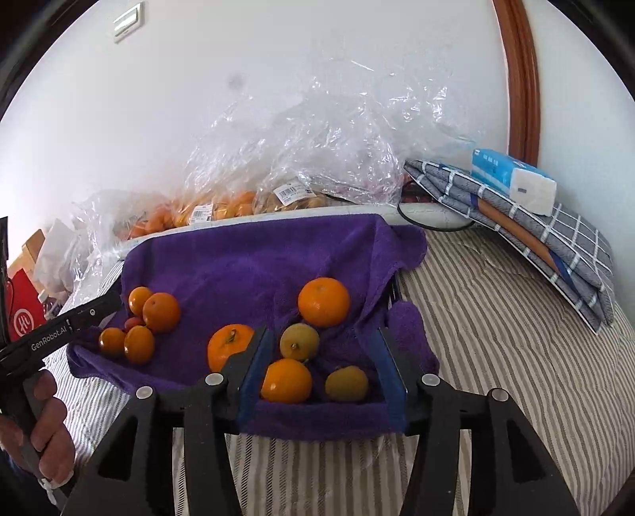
Prompt: Camera-to-pixel (282, 238) range in centimetres? Digits only.
Response: 27.4

Prompt: how far apart pixel (414, 138) and pixel (197, 233)
Use centimetres. Digits only.
Response: 29.0

Prompt: Point to any towel, then give the depth in centimetres.
Response: (246, 270), 25.6 cm

Prompt: How far does the camera sit from the fruits at (286, 381) in centimetres? Digits only.
Response: 13.1

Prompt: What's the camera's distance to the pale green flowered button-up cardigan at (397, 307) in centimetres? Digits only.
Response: not visible

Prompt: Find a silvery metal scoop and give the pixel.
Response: no silvery metal scoop visible

